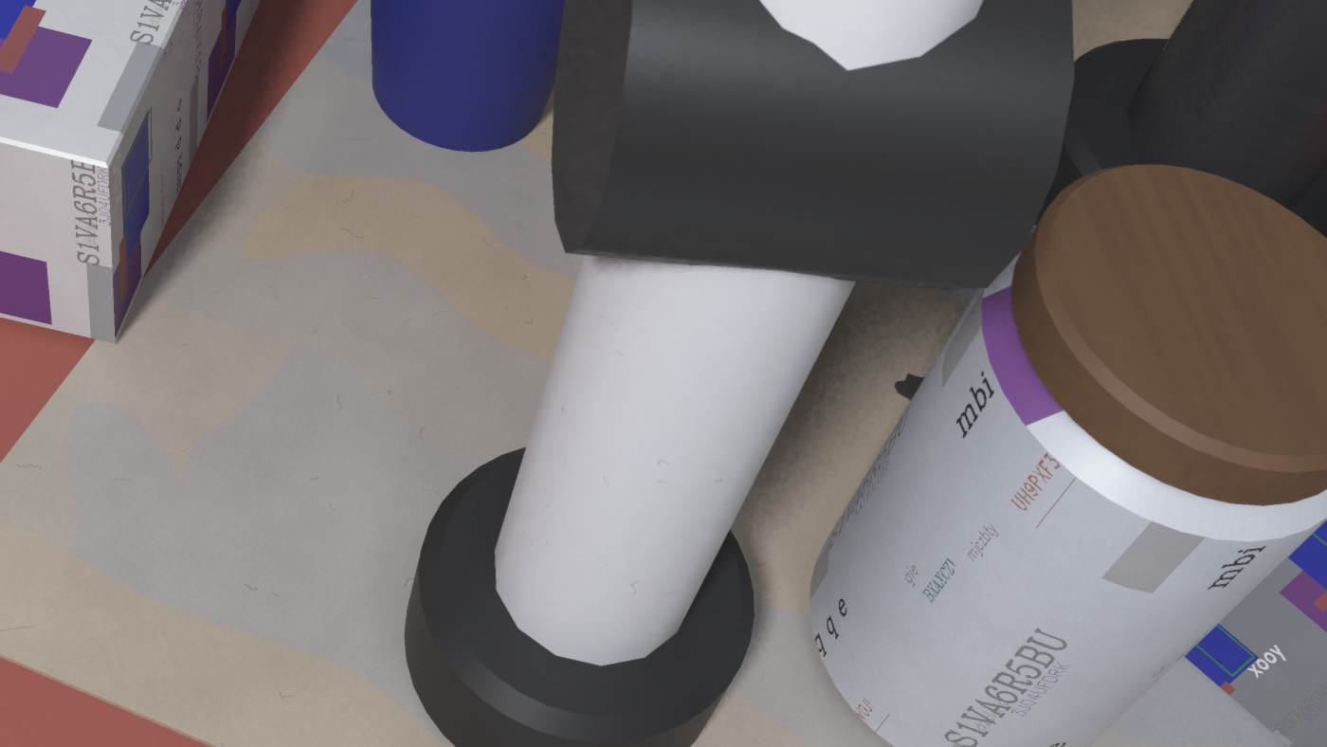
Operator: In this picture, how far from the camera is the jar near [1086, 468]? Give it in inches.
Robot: It's about 11.5 in away.
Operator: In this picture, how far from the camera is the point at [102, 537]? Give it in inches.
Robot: It's about 14.4 in away.
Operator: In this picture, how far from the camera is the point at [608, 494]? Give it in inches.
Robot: It's about 11.4 in away.
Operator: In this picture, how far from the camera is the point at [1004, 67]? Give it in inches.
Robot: It's about 8.5 in away.
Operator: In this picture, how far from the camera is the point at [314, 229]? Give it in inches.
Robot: It's about 17.2 in away.
